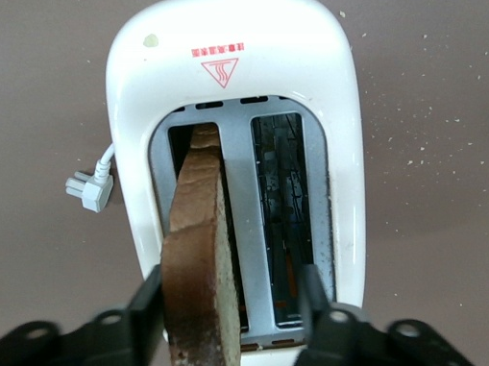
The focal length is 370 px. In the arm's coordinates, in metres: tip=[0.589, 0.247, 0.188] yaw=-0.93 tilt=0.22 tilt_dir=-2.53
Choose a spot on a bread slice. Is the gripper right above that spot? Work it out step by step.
Bread slice: at (201, 303)
Going straight down, the gripper lands at: (235, 282)
Offset right in the picture ≈ -0.010 m
Offset up in the picture ≈ 0.013 m (measured in the arm's xy plane; from this camera angle, the point appears below the landing spot)
Picture right, in the arm's axes = (cos(yaw), sin(yaw)) = (cos(-0.93), sin(-0.93)) = (0.598, -0.802)
Picture up, in the arm's axes = (-sin(yaw), cos(yaw)) = (0.802, 0.598)
Move = offset right · picture right + offset up · picture up = -0.010 · (0.598, -0.802) + 0.013 · (0.802, 0.598) = (0.004, 0.016) m
New position = tip + move = (0.589, 0.247) + (0.004, 0.016) = (0.593, 0.263) m
Length of the move = √(0.004² + 0.016²) = 0.016 m
Lined up (within 0.02 m)? 0.016 < 0.02, so yes
